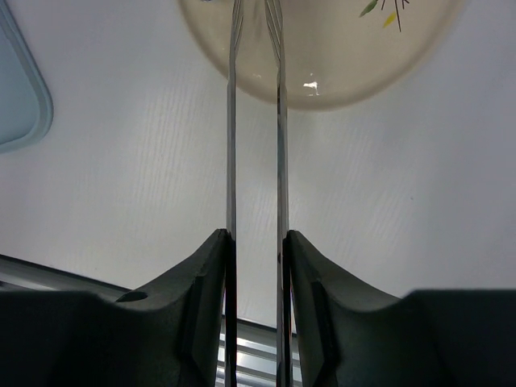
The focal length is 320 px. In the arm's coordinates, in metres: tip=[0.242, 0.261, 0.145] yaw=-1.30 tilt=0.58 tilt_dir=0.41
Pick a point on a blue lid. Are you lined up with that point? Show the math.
Blue lid: at (26, 101)
Going straight down, the gripper lands at: (273, 174)
Error right in the image ≈ -0.211 m
Error up in the image ≈ 0.065 m
Image right, in the arm's axes = (cos(yaw), sin(yaw)) = (cos(-1.30), sin(-1.30)) = (0.267, -0.964)
Image up, in the arm's axes = (-sin(yaw), cos(yaw)) = (0.964, 0.267)
Move = error right · image right + error up · image up = -0.211 · (0.267, -0.964) + 0.065 · (0.964, 0.267) = (0.006, 0.221) m
Goal = tip + move = (0.242, 0.261) + (0.006, 0.221) = (0.248, 0.482) m
Length of the move = √(0.006² + 0.221²) = 0.221 m
Lined up (within 0.02 m)? 0.221 ≥ 0.02, so no
